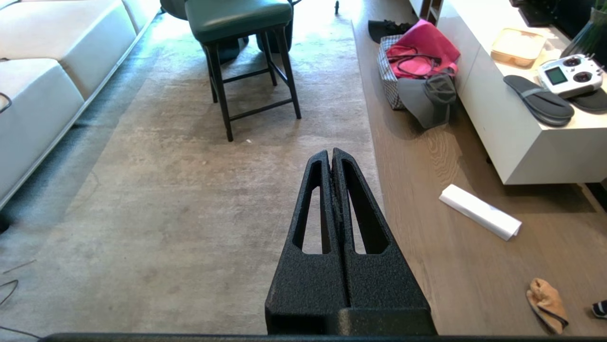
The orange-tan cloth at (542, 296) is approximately 9 centimeters in width.
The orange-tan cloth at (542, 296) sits 100 centimeters from the camera.
